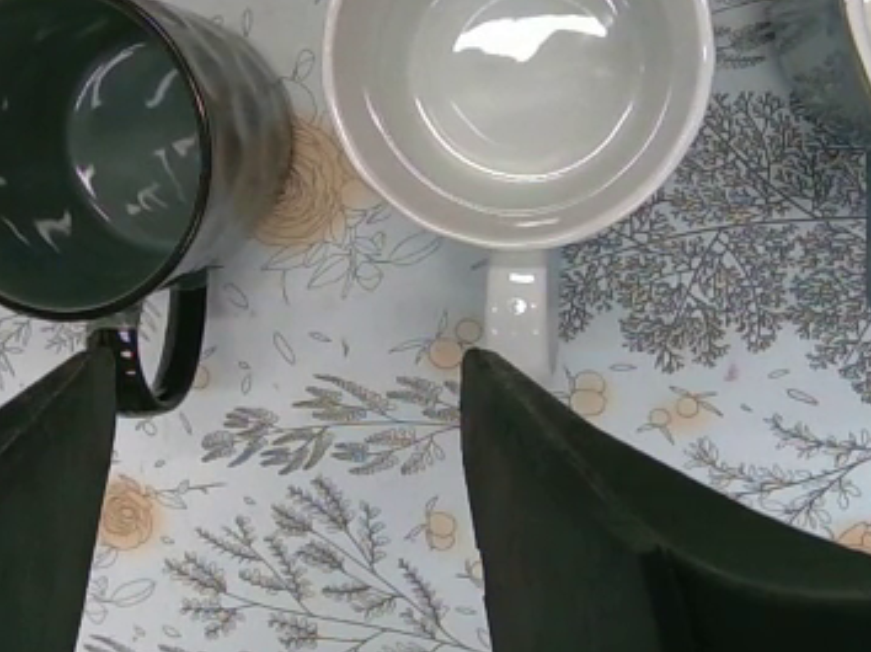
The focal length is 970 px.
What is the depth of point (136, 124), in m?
0.330
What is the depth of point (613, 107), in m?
0.293
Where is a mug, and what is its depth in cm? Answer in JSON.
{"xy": [99, 141], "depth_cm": 33.4}
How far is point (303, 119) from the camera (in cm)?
32.4
